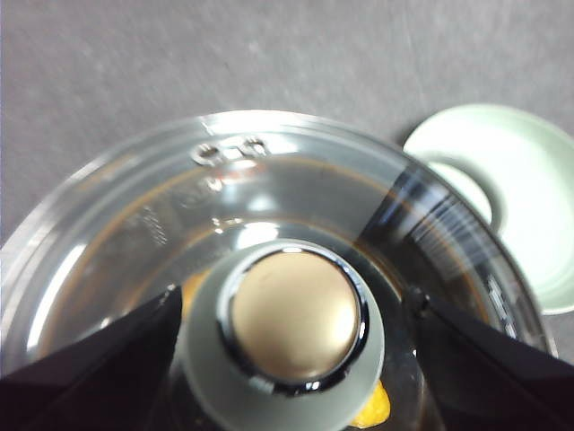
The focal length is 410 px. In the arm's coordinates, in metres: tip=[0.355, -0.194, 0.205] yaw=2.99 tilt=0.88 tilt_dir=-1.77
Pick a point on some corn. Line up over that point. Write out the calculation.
Corn: at (376, 414)
Going straight down, the gripper lands at: (293, 298)
Offset right in the picture ≈ 0.051 m
Offset up in the picture ≈ -0.026 m
Picture right, in the arm's axes = (cos(yaw), sin(yaw)) = (cos(2.99), sin(2.99)) = (-0.989, 0.151)
Picture up, in the arm's axes = (-sin(yaw), cos(yaw)) = (-0.151, -0.989)
Move = offset right * picture right + offset up * picture up = 0.051 * (-0.989, 0.151) + (-0.026) * (-0.151, -0.989) = (-0.047, 0.033) m
Target = tip + move = (0.355, -0.194) + (-0.047, 0.033) = (0.308, -0.161) m
Length of the move = sqrt((-0.047)^2 + 0.033^2) = 0.057 m
Lined up to begin with (within 0.02 m)? 0.057 >= 0.02, so no
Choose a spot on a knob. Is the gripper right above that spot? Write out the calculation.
Knob: at (291, 318)
Going straight down, the gripper lands at: (293, 298)
Offset right in the picture ≈ -0.001 m
Offset up in the picture ≈ -0.008 m
Picture right, in the arm's axes = (cos(yaw), sin(yaw)) = (cos(2.99), sin(2.99)) = (-0.989, 0.151)
Picture up, in the arm's axes = (-sin(yaw), cos(yaw)) = (-0.151, -0.989)
Move = offset right * picture right + offset up * picture up = -0.001 * (-0.989, 0.151) + (-0.008) * (-0.151, -0.989) = (0.002, 0.008) m
Target = tip + move = (0.355, -0.194) + (0.002, 0.008) = (0.357, -0.186) m
Length of the move = sqrt(0.002^2 + 0.008^2) = 0.008 m
Lined up (within 0.02 m)? 0.008 < 0.02, so yes
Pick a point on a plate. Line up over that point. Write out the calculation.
Plate: at (511, 198)
Going straight down, the gripper lands at: (293, 298)
Offset right in the picture ≈ 0.212 m
Offset up in the picture ≈ 0.159 m
Picture right, in the arm's axes = (cos(yaw), sin(yaw)) = (cos(2.99), sin(2.99)) = (-0.989, 0.151)
Picture up, in the arm's axes = (-sin(yaw), cos(yaw)) = (-0.151, -0.989)
Move = offset right * picture right + offset up * picture up = 0.212 * (-0.989, 0.151) + 0.159 * (-0.151, -0.989) = (-0.234, -0.125) m
Target = tip + move = (0.355, -0.194) + (-0.234, -0.125) = (0.121, -0.319) m
Length of the move = sqrt((-0.234)^2 + (-0.125)^2) = 0.265 m
Lined up to begin with (within 0.02 m)? 0.265 >= 0.02, so no
